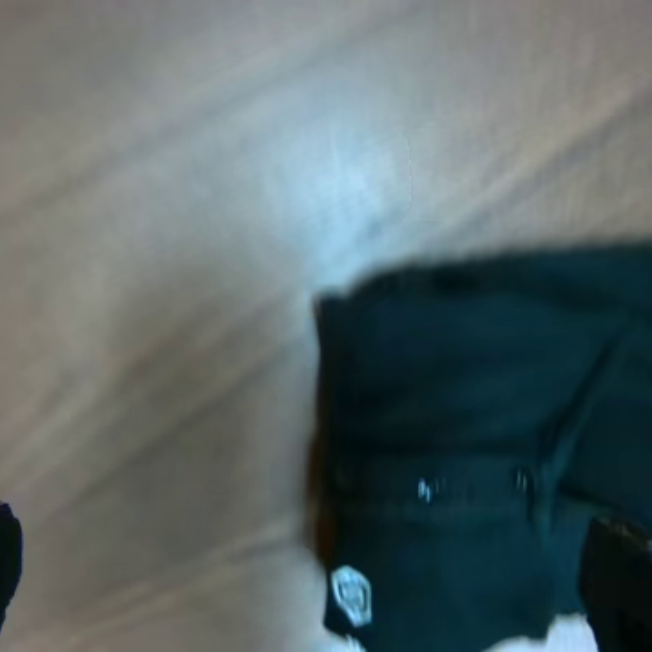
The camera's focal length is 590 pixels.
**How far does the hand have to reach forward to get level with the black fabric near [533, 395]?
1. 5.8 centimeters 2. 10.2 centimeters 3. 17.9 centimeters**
3. 17.9 centimeters

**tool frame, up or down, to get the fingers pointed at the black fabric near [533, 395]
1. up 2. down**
2. down

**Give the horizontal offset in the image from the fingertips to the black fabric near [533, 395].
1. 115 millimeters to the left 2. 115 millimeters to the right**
2. 115 millimeters to the right

